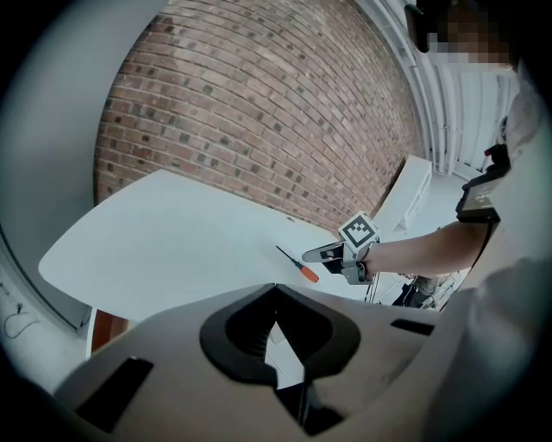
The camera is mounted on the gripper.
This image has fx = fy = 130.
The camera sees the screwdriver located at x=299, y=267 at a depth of 378 mm.
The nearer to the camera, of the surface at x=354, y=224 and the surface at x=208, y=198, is the surface at x=354, y=224.
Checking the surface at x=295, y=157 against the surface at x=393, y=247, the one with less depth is the surface at x=393, y=247.
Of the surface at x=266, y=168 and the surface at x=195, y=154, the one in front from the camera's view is the surface at x=195, y=154.
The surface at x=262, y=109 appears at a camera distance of 505 mm.
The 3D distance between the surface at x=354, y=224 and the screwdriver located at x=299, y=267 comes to 205 mm.
